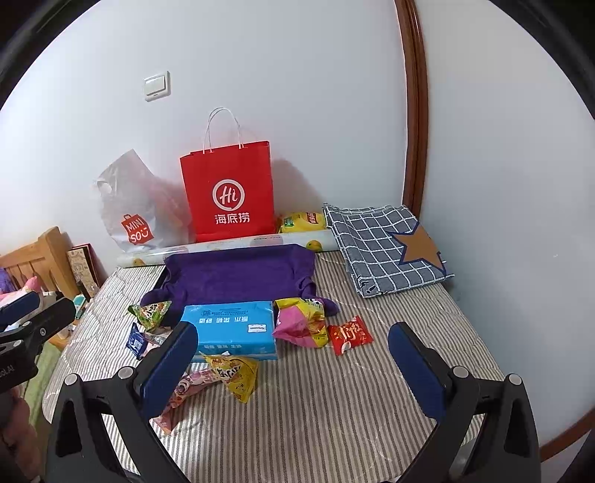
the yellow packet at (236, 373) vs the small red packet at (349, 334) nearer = yellow packet
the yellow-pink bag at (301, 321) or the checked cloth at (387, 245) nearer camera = yellow-pink bag
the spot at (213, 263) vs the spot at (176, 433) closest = spot at (176, 433)
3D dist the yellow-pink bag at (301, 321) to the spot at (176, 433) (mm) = 252
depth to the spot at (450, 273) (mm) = 461
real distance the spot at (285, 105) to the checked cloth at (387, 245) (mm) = 480
